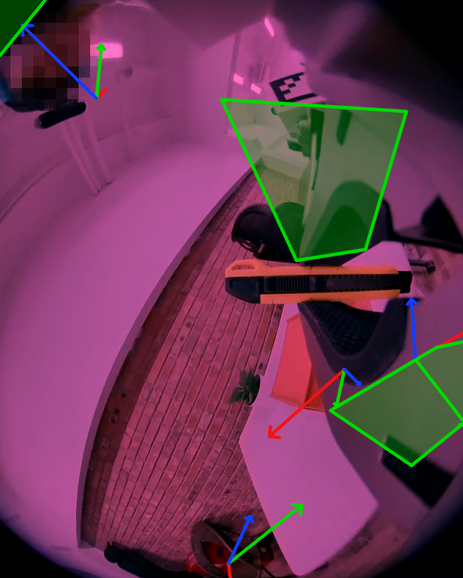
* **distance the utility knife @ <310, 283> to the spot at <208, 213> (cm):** 110.0
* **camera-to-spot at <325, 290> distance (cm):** 10.4
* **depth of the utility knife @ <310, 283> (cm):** 10.6
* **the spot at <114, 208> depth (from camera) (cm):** 95.0
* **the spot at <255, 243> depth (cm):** 68.7
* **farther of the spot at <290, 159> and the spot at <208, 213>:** spot at <290, 159>
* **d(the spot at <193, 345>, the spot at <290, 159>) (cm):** 285.0
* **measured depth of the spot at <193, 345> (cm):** 76.1
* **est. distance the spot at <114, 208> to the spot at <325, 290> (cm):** 157.5
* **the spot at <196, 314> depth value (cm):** 83.4
